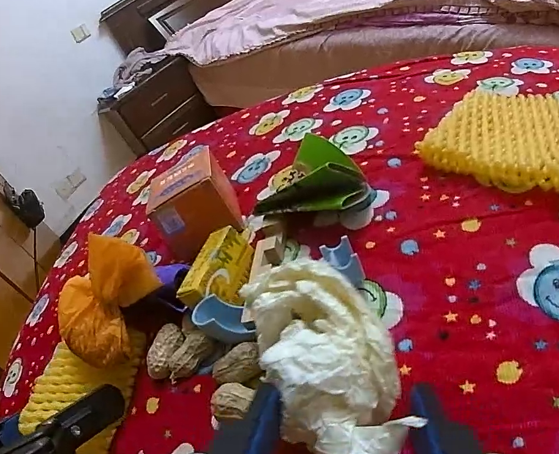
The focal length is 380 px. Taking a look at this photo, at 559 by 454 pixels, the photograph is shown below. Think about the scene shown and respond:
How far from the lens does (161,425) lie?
15.3 centimetres

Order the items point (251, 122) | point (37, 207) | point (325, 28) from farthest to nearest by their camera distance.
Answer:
point (37, 207) → point (325, 28) → point (251, 122)

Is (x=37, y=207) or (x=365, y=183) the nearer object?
(x=365, y=183)

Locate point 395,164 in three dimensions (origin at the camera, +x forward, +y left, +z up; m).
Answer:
(0.214, -0.067, 0.038)

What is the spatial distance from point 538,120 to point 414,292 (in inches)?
4.86

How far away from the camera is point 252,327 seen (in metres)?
0.156

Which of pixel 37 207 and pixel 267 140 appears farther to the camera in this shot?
pixel 37 207

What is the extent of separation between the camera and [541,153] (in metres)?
0.147

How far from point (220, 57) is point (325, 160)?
148.4cm

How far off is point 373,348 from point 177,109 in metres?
1.893

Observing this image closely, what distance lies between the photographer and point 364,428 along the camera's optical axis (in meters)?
0.091

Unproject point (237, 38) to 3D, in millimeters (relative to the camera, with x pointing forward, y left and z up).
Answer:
(1472, 207, 817)

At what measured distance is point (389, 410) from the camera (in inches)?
3.90

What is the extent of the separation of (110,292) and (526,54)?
371 mm

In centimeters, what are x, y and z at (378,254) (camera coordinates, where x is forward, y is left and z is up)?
(16.7, -4.5, -1.2)

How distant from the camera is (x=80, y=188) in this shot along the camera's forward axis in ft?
6.339

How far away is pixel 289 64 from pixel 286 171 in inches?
42.56

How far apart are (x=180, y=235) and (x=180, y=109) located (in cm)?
175.8

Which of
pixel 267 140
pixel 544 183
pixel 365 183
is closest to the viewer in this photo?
pixel 544 183

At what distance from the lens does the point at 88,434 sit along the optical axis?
0.141m

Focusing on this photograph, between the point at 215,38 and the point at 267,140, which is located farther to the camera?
the point at 215,38

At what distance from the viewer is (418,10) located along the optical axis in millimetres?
799

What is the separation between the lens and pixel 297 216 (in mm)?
214
